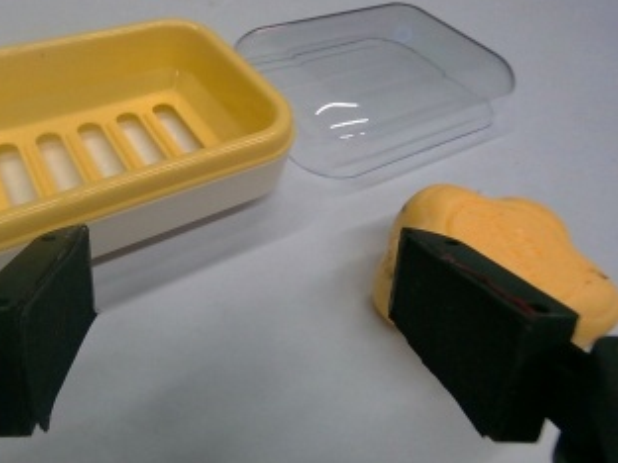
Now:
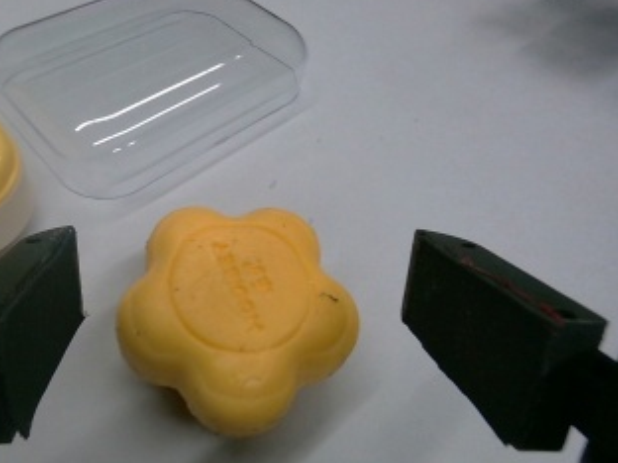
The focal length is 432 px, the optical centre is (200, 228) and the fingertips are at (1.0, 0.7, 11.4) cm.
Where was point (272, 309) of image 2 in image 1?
[545, 273]
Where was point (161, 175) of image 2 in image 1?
[379, 166]
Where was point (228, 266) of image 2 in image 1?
[499, 233]
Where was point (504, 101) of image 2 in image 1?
out of view
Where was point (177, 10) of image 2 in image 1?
[373, 37]
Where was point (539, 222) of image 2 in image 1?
out of view
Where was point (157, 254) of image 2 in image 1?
[426, 215]
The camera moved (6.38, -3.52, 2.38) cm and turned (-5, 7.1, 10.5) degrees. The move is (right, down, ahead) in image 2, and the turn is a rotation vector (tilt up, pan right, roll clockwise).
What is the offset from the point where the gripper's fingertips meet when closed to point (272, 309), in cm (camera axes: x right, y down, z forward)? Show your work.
Match in image 1: (545, 273)
Lens distortion: small
Corrected for the turn = (545, 273) rotated by (5, -7.1, -10.5) degrees = (464, 180)
Shift in x = 464 - 272 = 192 px
Pixels from centre = 464 - 200 = 264 px
Depth = (focal length × move right - pixels from centre × move ahead) / shift = (432 × 6.38 - 264 × 2.38) / 192 = (2756.16 - 628.32) / 192 = 2127.84 / 192 = 11.1 cm
Right of the camera = (x - centre x) × depth / focal length = (272 - 200) × 11.1 / 432 = 1.8 cm
Down from the camera = (y - centre y) × depth / focal length = (309 - 228) × 11.1 / 432 = 2.1 cm
From the fingertips = (right, down, depth) - fingertips = (1.8, 2.1, 11.1) - (1.0, 0.7, 11.4) = (0.8, 1.4, -0.3) cm
Between the fingers? maybe
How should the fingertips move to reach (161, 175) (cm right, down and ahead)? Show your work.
Match in image 1: (379, 166)
Lens distortion: small
Corrected for the turn = (379, 166) rotated by (5, -7.1, -10.5) degrees = (305, 104)
Shift in x = 305 - 161 = 144 px
Pixels from centre = 305 - 200 = 105 px
Depth = (focal length × move right - pixels from centre × move ahead) / shift = (432 × 6.38 - 105 × 2.38) / 144 = (2756.16 - 249.9) / 144 = 2506.26 / 144 = 17.4 cm
Right of the camera = (x - centre x) × depth / focal length = (161 - 200) × 17.4 / 432 = -1.6 cm
Down from the camera = (y - centre y) × depth / focal length = (175 - 228) × 17.4 / 432 = -2.1 cm
From the fingertips = (right, down, depth) - fingertips = (-1.6, -2.1, 17.4) - (1.0, 0.7, 11.4) = (-2.6, -2.8, 6.0) cm
Between the fingers? no
